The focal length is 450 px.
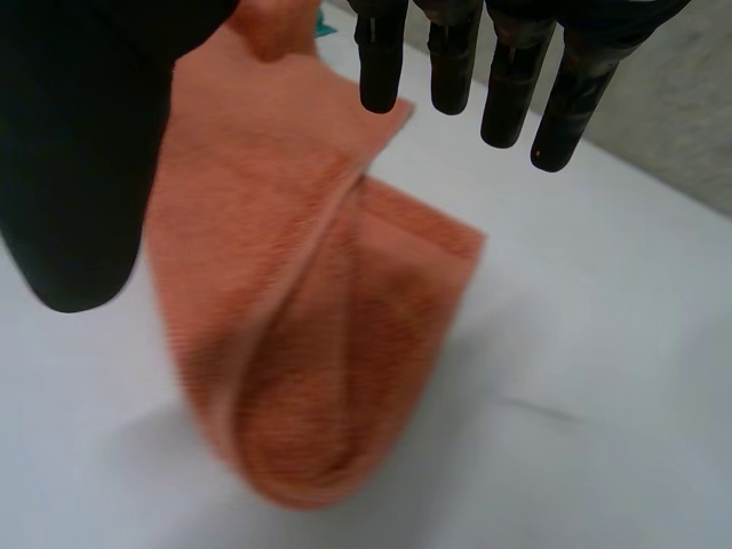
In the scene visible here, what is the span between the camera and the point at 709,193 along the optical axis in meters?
0.550

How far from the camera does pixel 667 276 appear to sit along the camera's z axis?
1.167 feet

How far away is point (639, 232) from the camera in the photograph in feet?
1.340

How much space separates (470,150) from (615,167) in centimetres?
24.4

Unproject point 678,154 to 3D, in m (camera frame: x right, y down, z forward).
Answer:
(0.398, -0.146, 0.560)

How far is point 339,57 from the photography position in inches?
22.68

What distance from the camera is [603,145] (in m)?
0.616

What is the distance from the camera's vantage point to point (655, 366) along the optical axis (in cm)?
26.3

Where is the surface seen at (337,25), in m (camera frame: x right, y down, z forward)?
(-0.039, -0.395, 0.723)

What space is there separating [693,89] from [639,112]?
0.059 meters

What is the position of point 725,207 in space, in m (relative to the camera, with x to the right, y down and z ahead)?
(0.444, -0.077, 0.544)

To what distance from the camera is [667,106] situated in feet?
1.818

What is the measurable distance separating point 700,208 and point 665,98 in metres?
0.143

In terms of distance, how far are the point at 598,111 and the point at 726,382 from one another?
1.482 ft

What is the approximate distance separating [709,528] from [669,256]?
0.836 feet

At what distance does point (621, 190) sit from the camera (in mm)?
491

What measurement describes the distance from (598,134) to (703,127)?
118mm

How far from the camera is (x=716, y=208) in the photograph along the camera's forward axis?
1.805 ft
